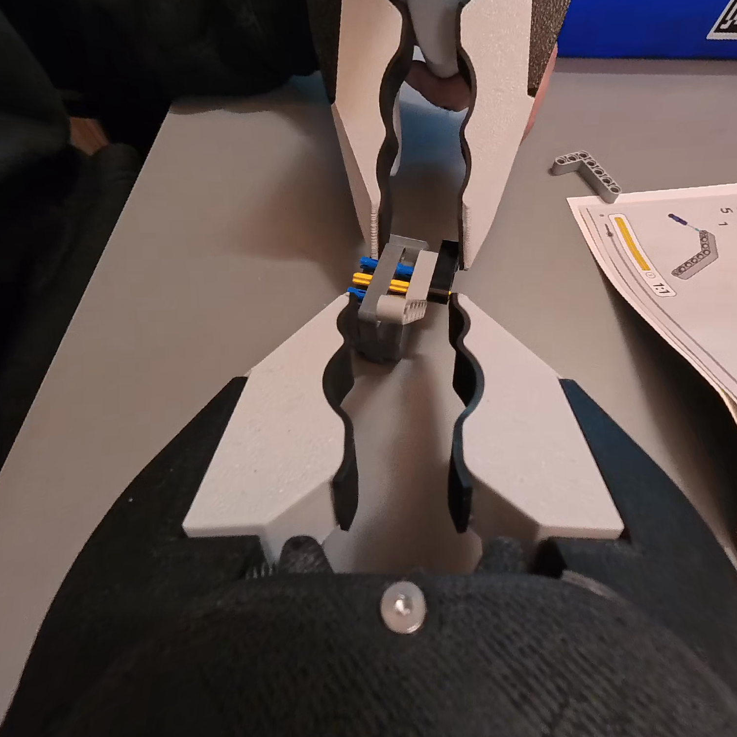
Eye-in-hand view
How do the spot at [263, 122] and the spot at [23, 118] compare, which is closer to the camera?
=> the spot at [23, 118]
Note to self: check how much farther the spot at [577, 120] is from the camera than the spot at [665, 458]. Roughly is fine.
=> about 0.09 m
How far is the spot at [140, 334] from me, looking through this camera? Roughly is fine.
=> about 0.20 m
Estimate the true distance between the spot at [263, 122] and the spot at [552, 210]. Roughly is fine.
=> about 0.19 m
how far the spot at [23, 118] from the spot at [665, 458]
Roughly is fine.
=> about 0.35 m
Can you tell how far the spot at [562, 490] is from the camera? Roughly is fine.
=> about 0.07 m
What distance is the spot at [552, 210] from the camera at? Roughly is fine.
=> about 0.21 m
